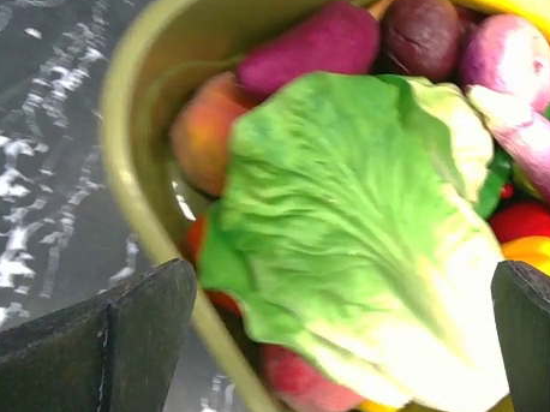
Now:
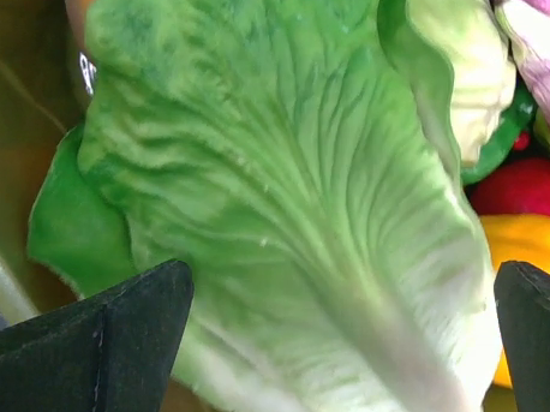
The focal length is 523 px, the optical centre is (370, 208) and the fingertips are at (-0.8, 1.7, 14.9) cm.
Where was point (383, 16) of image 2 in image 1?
[400, 106]
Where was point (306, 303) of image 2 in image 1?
[384, 290]
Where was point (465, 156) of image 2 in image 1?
[469, 193]
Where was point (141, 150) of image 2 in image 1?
[267, 206]
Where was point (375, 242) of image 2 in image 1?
[423, 240]
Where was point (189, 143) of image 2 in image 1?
[298, 196]
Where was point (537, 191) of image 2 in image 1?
[527, 223]
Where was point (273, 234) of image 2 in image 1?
[359, 244]
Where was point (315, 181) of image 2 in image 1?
[380, 206]
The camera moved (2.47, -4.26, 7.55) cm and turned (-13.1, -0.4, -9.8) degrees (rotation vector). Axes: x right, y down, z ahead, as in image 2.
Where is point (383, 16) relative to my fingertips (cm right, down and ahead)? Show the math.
Same point in image 1: (400, 106)
Lens distortion: small
Corrected for the turn = (400, 106) rotated by (13.1, 0.4, 9.8) degrees = (435, -18)
Parallax in x = 435 − 383 = 52 px
Pixels from centre = 435 − 370 = 65 px
Depth = (focal length × move right − pixels from centre × move ahead) / parallax = (523 × 2.47 − 65 × 7.55) / 52 = (1291.81 − 490.75) / 52 = 801.06 / 52 = 15.4 cm
Right of the camera = (x − centre x) × depth / focal length = (383 − 370) × 15.4 / 523 = 0.4 cm
Down from the camera = (y − centre y) × depth / focal length = (16 − 208) × 15.4 / 523 = -5.7 cm
From the fingertips = (right, down, depth) − fingertips = (0.4, -5.7, 15.4) − (-0.8, 1.7, 14.9) = (1.2, -7.4, 0.5) cm
Between the fingers? no
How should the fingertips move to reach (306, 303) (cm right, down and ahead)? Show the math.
Same point in image 1: (384, 290)
Lens distortion: small
Corrected for the turn = (384, 290) rotated by (13.1, 0.4, 9.8) degrees = (384, 172)
Parallax in y = 172 − 303 = -131 px
Pixels from centre = 172 − 208 = -36 px
Depth = (focal length × move down − pixels from centre × move ahead) / parallax = (523 × (-4.26) − (-36) × 7.55) / (-131) = (-2227.98 − (-271.8)) / (-131) = -1956.18 / (-131) = 14.9 cm
Right of the camera = (x − centre x) × depth / focal length = (306 − 370) × 14.9 / 523 = -1.8 cm
Down from the camera = (y − centre y) × depth / focal length = (303 − 208) × 14.9 / 523 = 2.7 cm
From the fingertips = (right, down, depth) − fingertips = (-1.8, 2.7, 14.9) − (-0.8, 1.7, 14.9) = (-1.0, 1.0, 0.0) cm
Between the fingers? yes
